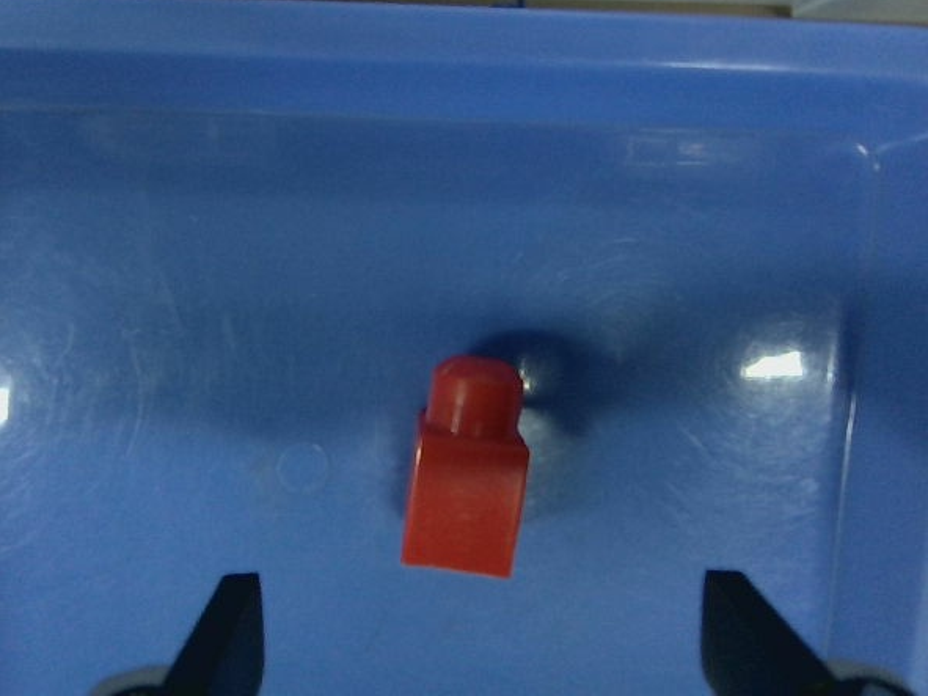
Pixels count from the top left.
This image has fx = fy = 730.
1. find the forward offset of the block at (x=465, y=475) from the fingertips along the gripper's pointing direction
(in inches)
Roughly 1.2 inches.
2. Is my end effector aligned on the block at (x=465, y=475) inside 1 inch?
yep
